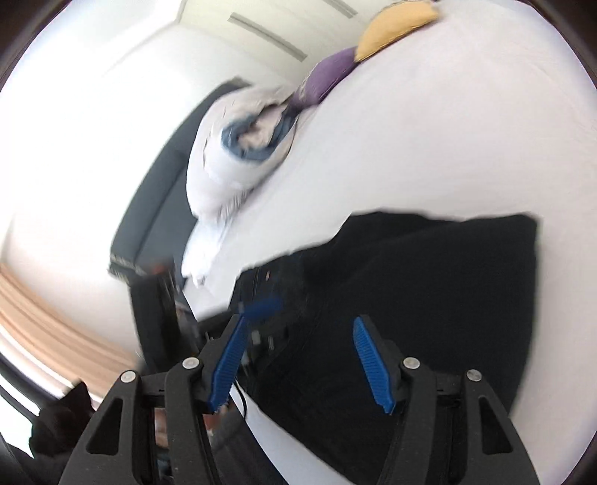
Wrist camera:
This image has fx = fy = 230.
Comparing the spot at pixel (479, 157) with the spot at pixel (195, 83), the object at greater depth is the spot at pixel (195, 83).
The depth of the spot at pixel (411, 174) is 28 centimeters.
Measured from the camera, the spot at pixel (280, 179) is 73 centimeters away.
